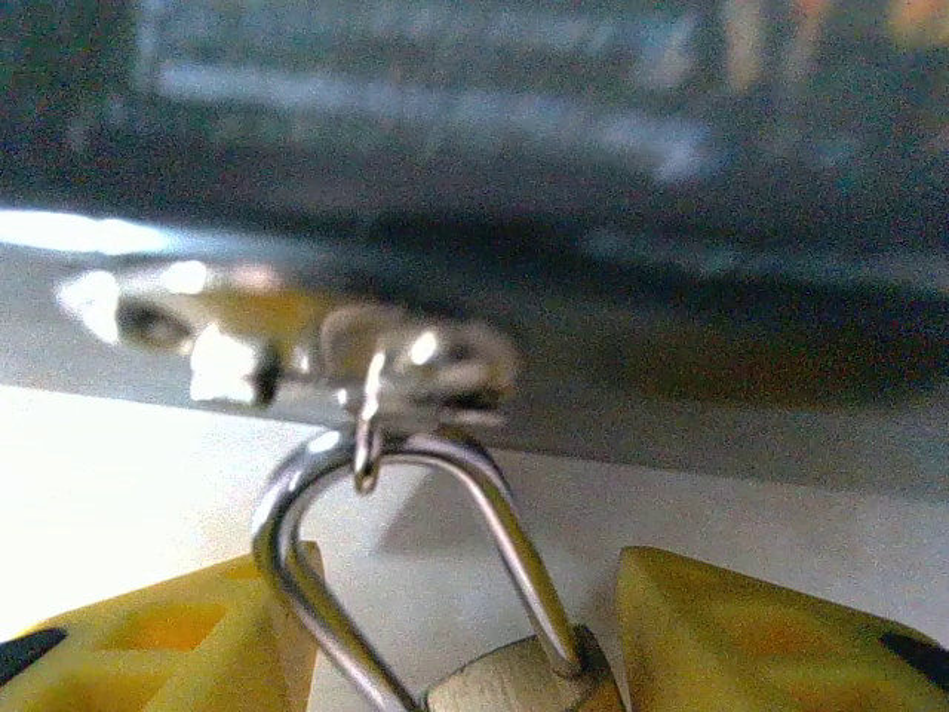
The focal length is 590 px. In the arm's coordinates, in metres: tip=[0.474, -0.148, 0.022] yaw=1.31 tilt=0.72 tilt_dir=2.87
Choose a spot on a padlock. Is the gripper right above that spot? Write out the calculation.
Padlock: at (512, 687)
Going straight down, the gripper lands at: (469, 571)
Error right in the picture ≈ 0.005 m
Error up in the picture ≈ -0.012 m
Picture right, in the arm's axes = (cos(yaw), sin(yaw)) = (cos(1.31), sin(1.31)) = (0.258, 0.966)
Picture up, in the arm's axes = (-sin(yaw), cos(yaw)) = (-0.966, 0.258)
Move = error right × picture right + error up × picture up = 0.005 × (0.258, 0.966) + (-0.012) × (-0.966, 0.258) = (0.013, 0.002) m
Target = tip + move = (0.474, -0.148) + (0.013, 0.002) = (0.487, -0.146) m
Distance to move = √(0.013² + 0.002²) = 0.013 m
Lined up (within 0.02 m)? 0.013 < 0.02, so yes
